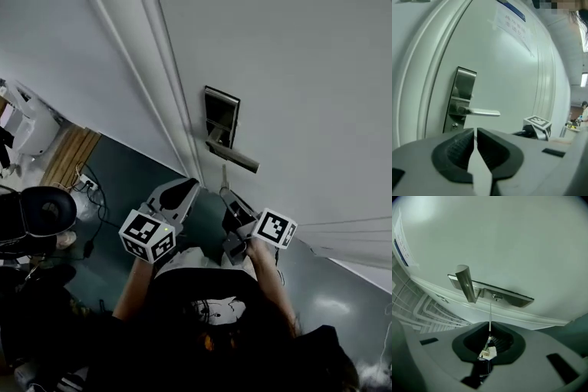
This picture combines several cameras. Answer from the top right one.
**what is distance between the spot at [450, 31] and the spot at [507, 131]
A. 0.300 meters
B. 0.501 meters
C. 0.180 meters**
B

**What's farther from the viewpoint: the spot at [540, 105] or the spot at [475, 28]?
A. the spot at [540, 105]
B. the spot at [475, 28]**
A

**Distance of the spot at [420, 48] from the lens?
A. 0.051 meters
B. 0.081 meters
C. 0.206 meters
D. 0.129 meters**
D

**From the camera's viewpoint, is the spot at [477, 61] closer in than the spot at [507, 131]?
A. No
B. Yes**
B

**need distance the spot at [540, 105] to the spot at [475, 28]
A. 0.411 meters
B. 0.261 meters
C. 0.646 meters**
C

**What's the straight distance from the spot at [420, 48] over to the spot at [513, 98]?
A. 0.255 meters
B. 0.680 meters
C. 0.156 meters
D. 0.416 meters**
D

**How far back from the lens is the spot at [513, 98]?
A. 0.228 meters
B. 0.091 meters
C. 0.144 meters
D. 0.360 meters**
D

